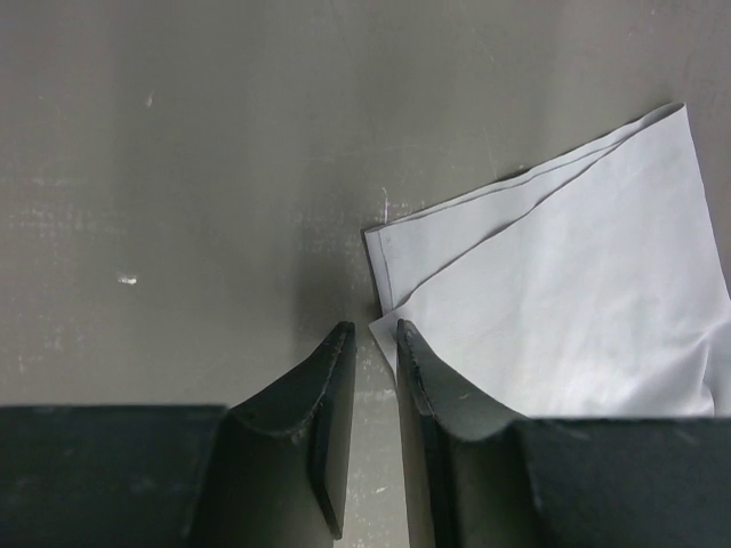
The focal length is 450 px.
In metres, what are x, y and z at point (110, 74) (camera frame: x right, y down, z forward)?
(-0.067, -0.051, 0.113)

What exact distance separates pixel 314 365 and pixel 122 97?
8.6 centimetres

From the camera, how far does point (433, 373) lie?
98mm

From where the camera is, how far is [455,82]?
0.469 ft

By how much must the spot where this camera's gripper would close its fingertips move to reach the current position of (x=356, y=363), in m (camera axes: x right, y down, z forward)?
(-0.006, 0.012, 0.007)

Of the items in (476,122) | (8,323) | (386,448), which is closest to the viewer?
(8,323)

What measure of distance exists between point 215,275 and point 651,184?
171 mm

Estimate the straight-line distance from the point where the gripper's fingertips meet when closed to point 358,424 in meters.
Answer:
0.038

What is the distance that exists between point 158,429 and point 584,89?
17.5 cm

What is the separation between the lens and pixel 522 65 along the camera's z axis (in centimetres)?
14.9

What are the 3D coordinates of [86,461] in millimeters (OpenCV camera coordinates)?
(-21, 14, 32)

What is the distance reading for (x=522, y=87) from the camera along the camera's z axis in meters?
0.151

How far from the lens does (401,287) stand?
15.5 cm

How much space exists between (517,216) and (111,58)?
0.440 ft

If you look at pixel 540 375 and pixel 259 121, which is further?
pixel 540 375

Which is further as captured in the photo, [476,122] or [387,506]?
[387,506]

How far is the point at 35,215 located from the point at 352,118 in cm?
9.0

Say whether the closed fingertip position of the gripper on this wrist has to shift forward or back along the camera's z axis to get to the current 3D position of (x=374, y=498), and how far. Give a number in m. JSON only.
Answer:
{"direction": "forward", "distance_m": 0.024}

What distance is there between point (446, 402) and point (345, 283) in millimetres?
73

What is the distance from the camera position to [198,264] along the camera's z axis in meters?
0.131

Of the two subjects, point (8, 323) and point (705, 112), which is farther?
point (705, 112)

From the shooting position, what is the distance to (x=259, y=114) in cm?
12.7

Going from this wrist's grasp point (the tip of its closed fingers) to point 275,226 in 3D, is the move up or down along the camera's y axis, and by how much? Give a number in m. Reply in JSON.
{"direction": "up", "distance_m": 0.034}

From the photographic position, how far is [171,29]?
11.5 cm

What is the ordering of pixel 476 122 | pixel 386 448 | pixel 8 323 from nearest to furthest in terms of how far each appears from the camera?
1. pixel 8 323
2. pixel 476 122
3. pixel 386 448

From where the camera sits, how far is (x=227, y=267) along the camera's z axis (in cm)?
13.4

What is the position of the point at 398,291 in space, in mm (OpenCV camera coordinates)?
(9, 6, 154)
